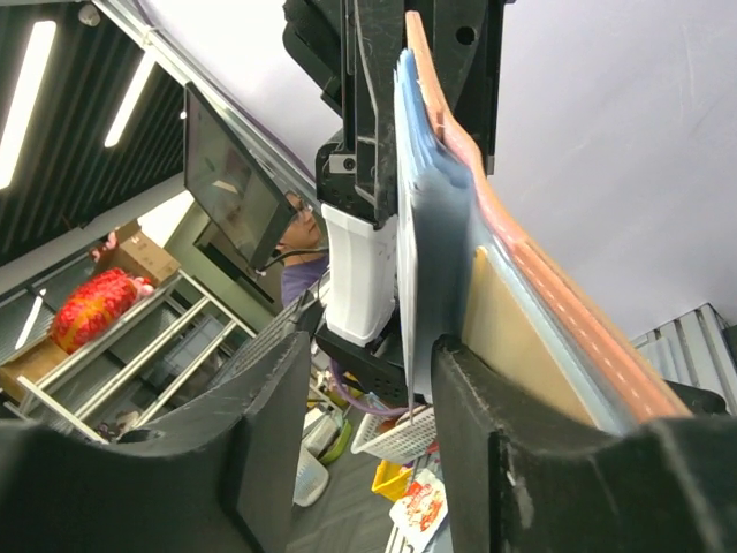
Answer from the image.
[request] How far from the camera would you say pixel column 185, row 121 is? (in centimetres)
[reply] 66.8 centimetres
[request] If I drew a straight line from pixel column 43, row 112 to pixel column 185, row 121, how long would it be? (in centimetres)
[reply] 296.2 centimetres
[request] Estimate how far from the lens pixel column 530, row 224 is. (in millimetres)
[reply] 684 millimetres
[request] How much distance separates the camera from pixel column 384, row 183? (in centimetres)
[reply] 21.0 centimetres
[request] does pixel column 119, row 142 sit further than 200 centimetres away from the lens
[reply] Yes
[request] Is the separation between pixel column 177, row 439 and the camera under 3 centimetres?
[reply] No
